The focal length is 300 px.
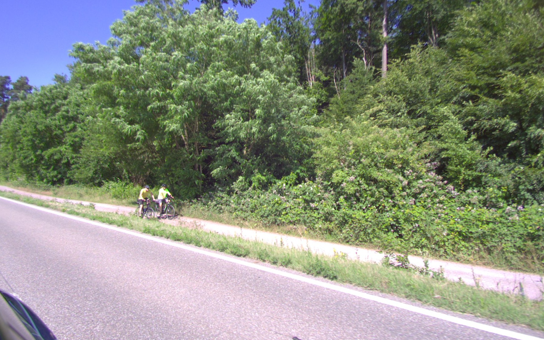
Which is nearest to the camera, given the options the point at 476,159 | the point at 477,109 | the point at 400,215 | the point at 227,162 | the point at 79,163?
the point at 400,215

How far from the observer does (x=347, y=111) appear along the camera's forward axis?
28419 millimetres

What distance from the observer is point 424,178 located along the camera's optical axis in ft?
41.7

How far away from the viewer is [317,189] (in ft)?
40.5

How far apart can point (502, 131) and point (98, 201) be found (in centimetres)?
2757

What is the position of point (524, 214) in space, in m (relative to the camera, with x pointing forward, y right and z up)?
(10.10, 8.35, -1.45)

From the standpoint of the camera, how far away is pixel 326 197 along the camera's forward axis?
40.2 ft

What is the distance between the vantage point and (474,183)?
37.7 feet

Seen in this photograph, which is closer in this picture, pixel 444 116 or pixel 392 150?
pixel 392 150

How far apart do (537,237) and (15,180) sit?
62929 millimetres

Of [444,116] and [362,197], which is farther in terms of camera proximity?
[444,116]

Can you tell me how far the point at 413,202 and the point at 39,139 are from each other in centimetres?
3872

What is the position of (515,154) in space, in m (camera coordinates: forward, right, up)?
(12.24, 9.78, 0.60)

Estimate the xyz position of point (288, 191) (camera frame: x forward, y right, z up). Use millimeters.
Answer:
(13475, 739, -942)

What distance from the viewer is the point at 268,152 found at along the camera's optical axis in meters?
16.5

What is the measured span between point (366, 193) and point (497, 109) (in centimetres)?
563

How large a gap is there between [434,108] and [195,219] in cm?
1282

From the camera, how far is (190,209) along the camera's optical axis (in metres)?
16.6

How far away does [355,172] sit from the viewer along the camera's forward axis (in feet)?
39.8

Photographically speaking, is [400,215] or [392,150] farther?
[392,150]

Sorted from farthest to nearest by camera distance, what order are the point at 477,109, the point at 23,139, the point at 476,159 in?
the point at 23,139 → the point at 477,109 → the point at 476,159

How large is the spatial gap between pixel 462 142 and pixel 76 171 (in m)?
37.2

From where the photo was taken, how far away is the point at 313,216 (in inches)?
469
